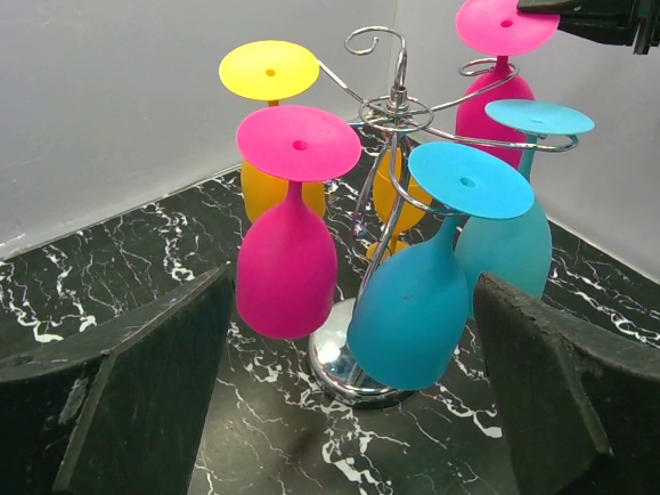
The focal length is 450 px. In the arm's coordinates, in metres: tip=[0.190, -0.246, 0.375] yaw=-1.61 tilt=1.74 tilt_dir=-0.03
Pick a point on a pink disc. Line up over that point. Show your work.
Pink disc: pixel (490, 22)
Where the gripper would land: below the image
Offset right in the image ≈ 0.103 m
Offset up in the image ≈ 0.261 m
Image right, in the arm's axes = (cos(yaw), sin(yaw)) = (cos(-1.61), sin(-1.61)) = (-0.039, -0.999)
Image up, in the arm's axes = (-sin(yaw), cos(yaw)) = (0.999, -0.039)
Move = offset right · image right + offset up · image up = 0.103 · (-0.039, -0.999) + 0.261 · (0.999, -0.039) = (0.257, -0.113) m
New position = tip + move = (0.190, -0.246) + (0.257, -0.113) = (0.447, -0.359) m
Distance to move = √(0.257² + (-0.113)²) = 0.281 m
Lined up to begin with (within 0.02 m)? 0.281 ≥ 0.02, so no
